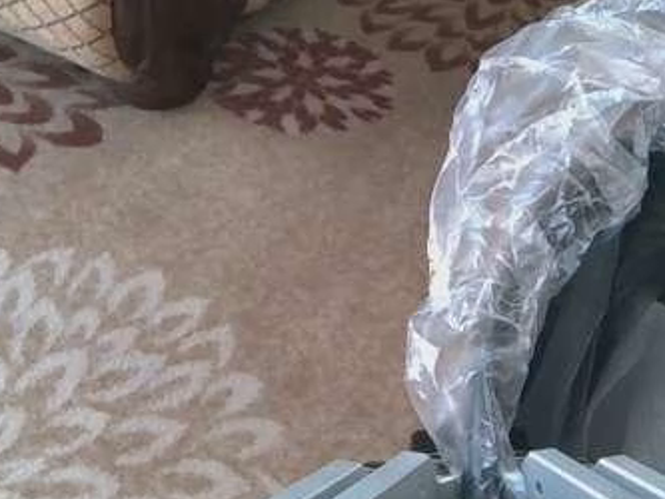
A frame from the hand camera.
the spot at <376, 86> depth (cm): 94.0
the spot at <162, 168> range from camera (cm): 81.0
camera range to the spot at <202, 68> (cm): 87.4
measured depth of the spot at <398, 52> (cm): 99.9
